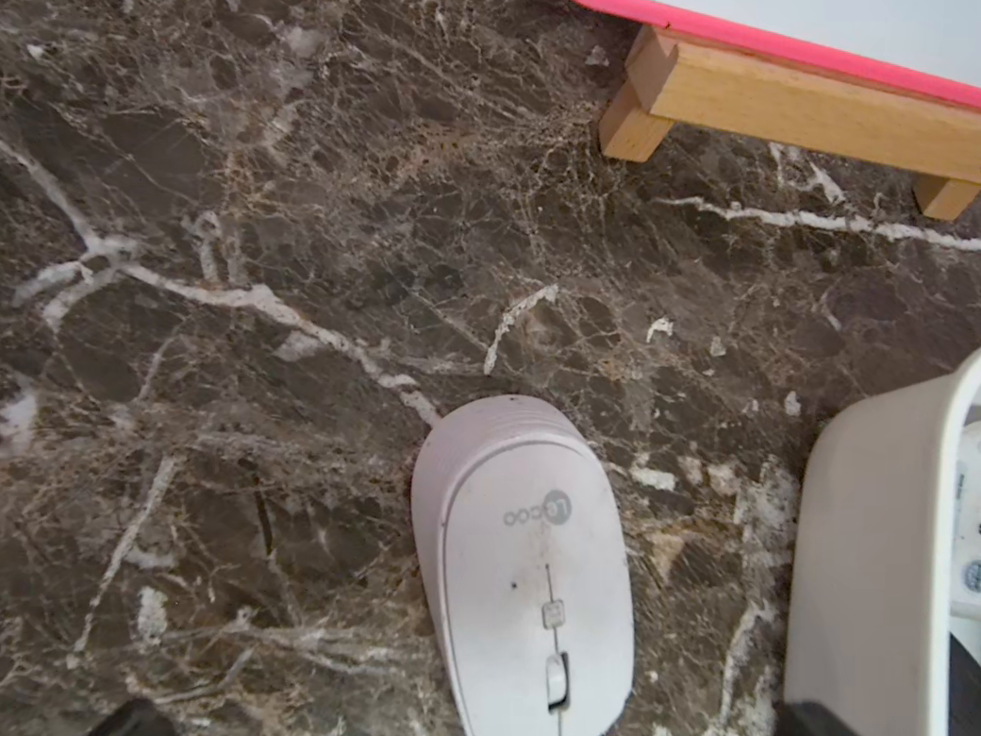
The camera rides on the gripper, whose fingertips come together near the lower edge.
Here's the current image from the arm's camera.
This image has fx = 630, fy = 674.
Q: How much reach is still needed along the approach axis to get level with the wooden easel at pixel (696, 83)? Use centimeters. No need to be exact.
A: 14
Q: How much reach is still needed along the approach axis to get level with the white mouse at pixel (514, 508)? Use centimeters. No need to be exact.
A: 7
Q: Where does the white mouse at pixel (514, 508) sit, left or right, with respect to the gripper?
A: right
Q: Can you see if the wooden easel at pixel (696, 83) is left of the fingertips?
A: no
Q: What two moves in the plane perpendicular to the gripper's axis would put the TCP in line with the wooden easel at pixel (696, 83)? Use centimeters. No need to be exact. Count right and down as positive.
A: [6, -8]
